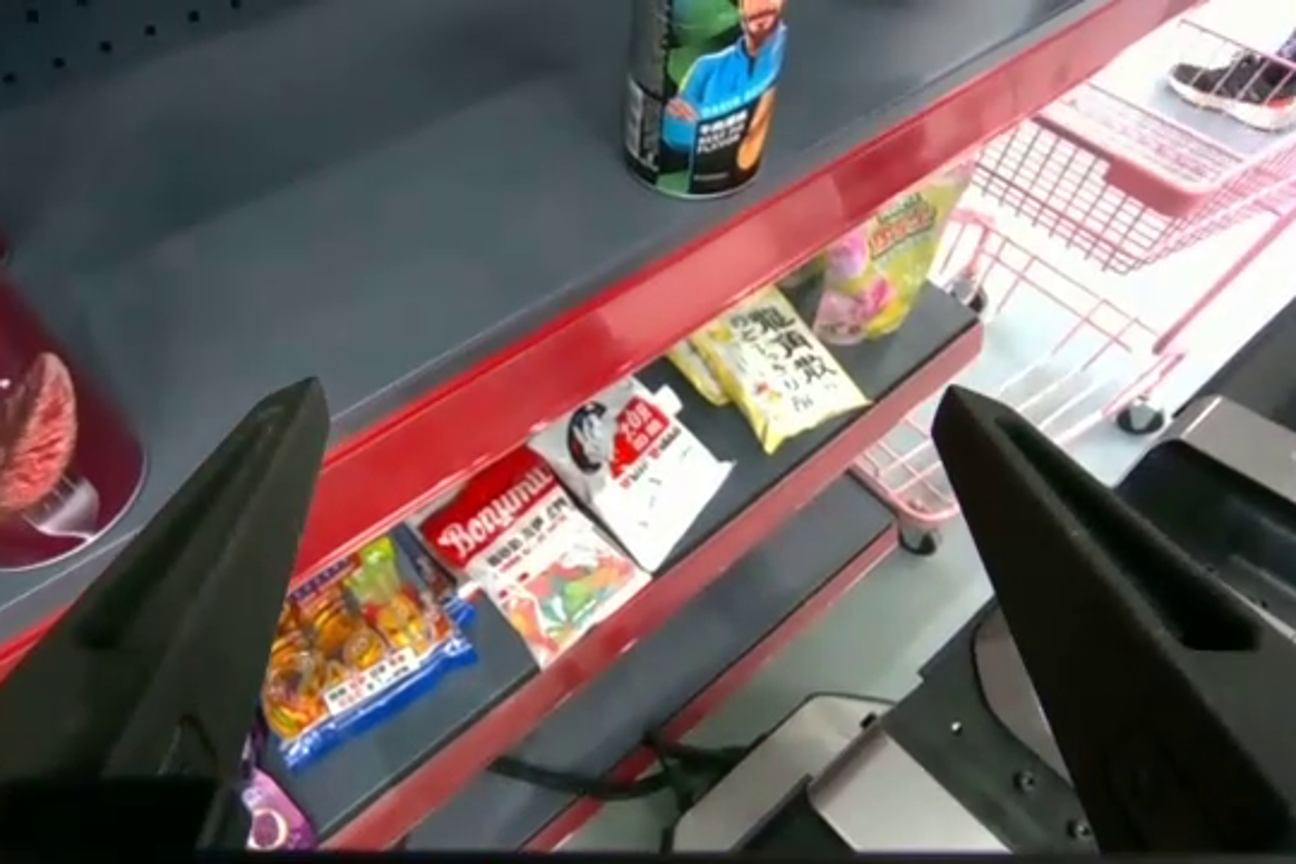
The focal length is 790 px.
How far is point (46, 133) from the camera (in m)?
0.398
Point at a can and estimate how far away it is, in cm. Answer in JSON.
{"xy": [709, 44], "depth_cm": 30.5}
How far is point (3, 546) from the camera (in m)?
0.242
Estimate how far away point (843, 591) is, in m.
1.205
